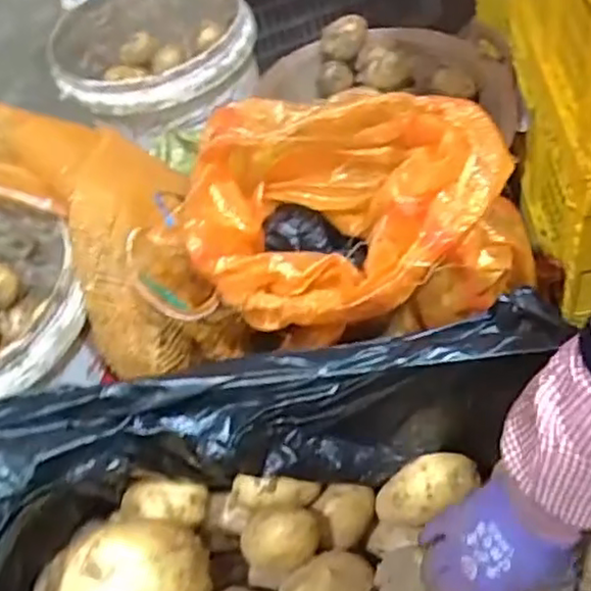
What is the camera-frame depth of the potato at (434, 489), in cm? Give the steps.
Edge pixels: (378, 519), (470, 458)
True size across the line of sight: about 9.9 cm
Size in the image = sqrt((470 - 378)^2 + (519 - 458)^2) = 110 px
Focal length: about 700 px
Depth = focal length * true size / size in the image = 700 * 9.9 / 110 = 63.0 cm
